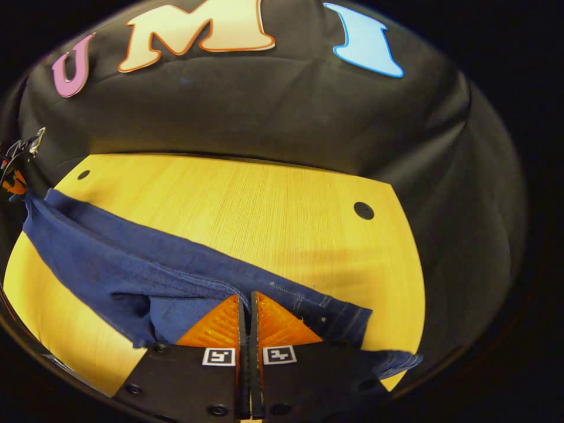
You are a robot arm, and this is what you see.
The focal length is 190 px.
(1) Would you say point <273, 180> sits under 0.2 m away from the camera? Write 1 for yes and 0 for no.
Solution: 0
(2) Would you say the worktop seen at <251, 200> sits under 0.5 m away from the camera? Write 1 for yes and 0 for no.
Solution: 1
(3) Would you say the booth wall seen at <247, 111> sits under 0.74 m away from the camera? Write 1 for yes and 0 for no.
Solution: 1
(4) Would you say point <373, 180> sits under 0.2 m away from the camera? Write 1 for yes and 0 for no.
Solution: 0
(5) Would you say point <288, 231> sits under 0.2 m away from the camera? Write 1 for yes and 0 for no.
Solution: 0
(6) Would you say point <211, 197> sits under 0.18 m away from the camera? Write 1 for yes and 0 for no.
Solution: 0
(7) How far would I have to move to get from point <288, 231> to the worktop seen at <251, 200> in a straight line (m)? Round it.
Solution: approximately 0.11 m
